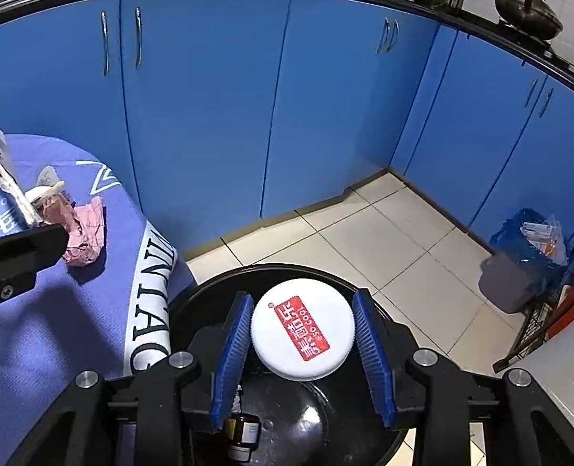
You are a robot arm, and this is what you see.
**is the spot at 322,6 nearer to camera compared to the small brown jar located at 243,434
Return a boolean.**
False

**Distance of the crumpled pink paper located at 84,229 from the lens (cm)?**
20.1 cm.

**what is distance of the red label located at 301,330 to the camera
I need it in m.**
0.114 m.

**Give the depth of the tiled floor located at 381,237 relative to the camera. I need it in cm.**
114.8 cm.

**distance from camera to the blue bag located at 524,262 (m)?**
0.816 m.

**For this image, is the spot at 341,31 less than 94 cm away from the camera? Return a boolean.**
True

